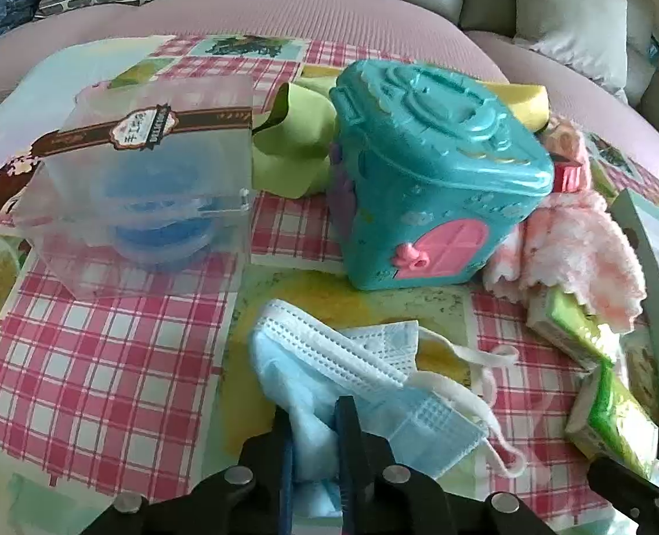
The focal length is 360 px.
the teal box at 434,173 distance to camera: 10.1 centimetres
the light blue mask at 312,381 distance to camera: 11.5 centimetres
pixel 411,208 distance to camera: 11.5 centimetres
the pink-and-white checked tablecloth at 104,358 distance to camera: 12.7 centimetres
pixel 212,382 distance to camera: 13.2 centimetres
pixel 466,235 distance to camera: 13.5 centimetres
